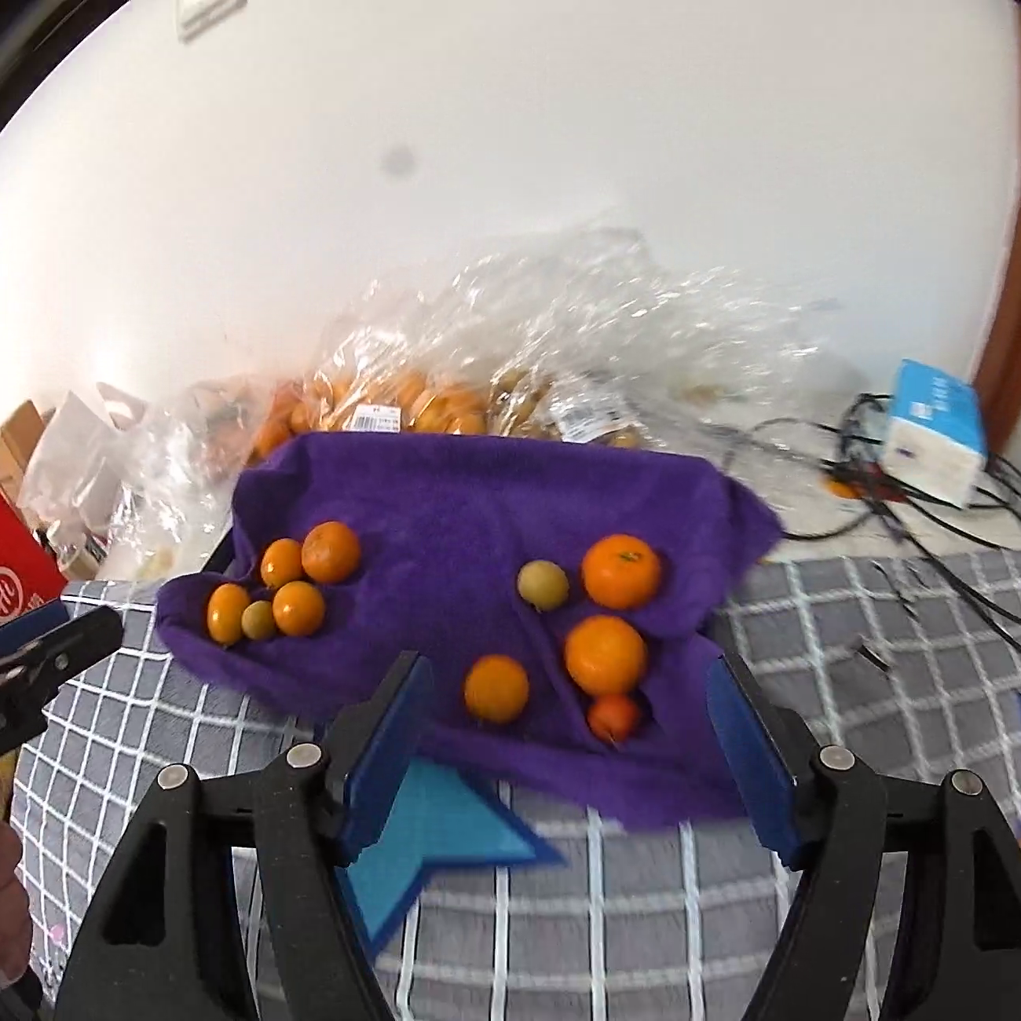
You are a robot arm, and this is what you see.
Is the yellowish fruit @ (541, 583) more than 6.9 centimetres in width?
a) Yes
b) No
b
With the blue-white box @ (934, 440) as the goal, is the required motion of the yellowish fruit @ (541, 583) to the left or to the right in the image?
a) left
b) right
b
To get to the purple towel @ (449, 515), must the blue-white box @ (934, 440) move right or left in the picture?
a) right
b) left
b
